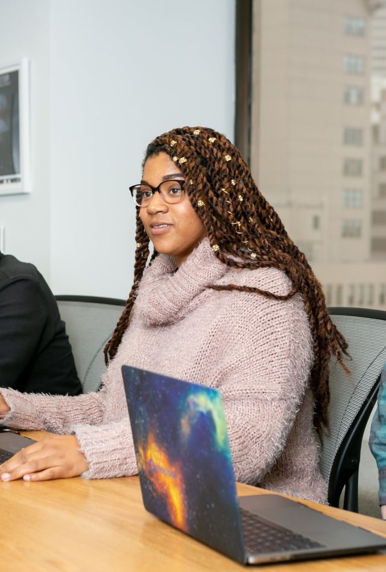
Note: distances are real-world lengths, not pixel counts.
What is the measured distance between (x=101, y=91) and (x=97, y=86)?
0.09 ft

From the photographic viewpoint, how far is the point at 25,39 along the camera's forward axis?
286 centimetres

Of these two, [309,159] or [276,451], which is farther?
[309,159]

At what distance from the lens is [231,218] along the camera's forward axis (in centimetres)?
165

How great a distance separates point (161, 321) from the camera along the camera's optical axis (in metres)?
1.69

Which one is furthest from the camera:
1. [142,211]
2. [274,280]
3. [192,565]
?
[142,211]

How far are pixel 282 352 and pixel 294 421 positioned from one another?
190 millimetres

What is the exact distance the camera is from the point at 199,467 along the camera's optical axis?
0.87m

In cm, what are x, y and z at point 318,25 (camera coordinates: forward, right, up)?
(296, 49, 100)

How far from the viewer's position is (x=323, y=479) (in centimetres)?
160

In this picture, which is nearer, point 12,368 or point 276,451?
point 276,451

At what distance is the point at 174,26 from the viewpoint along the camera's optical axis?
3.11 meters

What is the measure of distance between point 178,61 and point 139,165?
0.48m

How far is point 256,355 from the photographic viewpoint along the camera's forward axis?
1.41 metres

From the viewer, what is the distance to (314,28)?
2.97 m

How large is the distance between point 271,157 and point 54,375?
1391mm

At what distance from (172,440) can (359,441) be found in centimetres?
77

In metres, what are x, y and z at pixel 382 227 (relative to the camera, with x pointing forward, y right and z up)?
(2.78, 0.69, 0.21)

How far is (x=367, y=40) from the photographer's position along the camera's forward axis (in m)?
2.81

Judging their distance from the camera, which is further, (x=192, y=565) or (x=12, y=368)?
(x=12, y=368)

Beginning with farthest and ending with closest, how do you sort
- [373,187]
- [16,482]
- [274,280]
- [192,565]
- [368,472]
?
[373,187] > [368,472] > [274,280] > [16,482] > [192,565]

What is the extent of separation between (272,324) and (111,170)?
66.3 inches

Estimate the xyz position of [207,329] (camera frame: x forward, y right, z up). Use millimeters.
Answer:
(1503, 29, -85)
